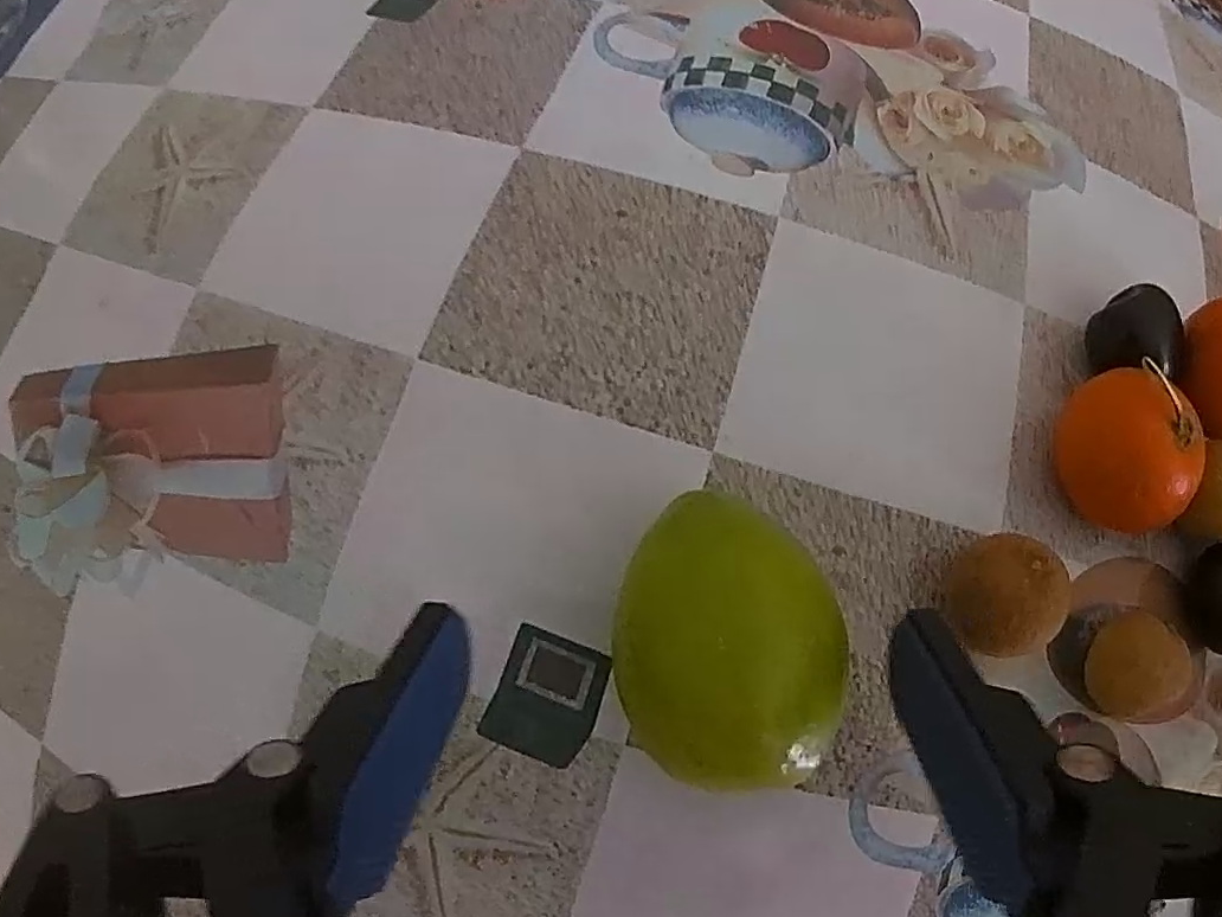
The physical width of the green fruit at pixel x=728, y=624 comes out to 38 millimetres.
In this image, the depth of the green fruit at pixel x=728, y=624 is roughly 105 millimetres.
